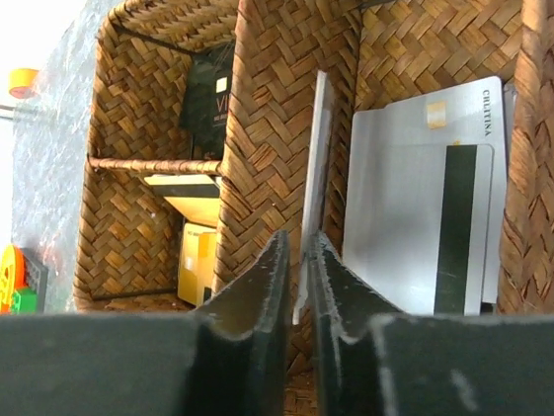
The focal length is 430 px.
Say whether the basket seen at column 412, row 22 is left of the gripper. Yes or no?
No
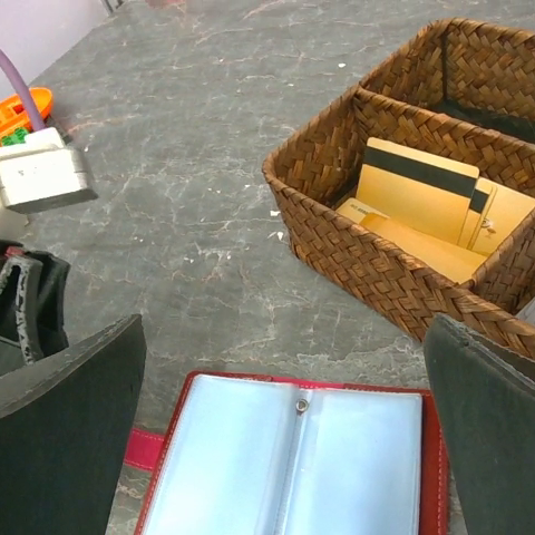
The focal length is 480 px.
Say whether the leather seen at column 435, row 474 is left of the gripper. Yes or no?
No
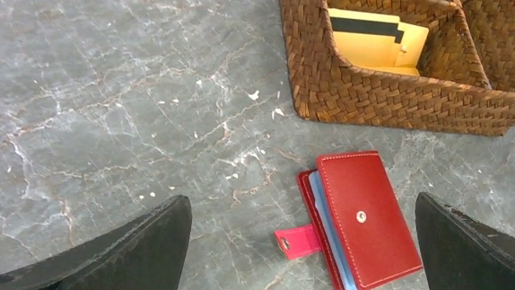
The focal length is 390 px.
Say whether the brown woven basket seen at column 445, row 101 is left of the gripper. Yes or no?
No
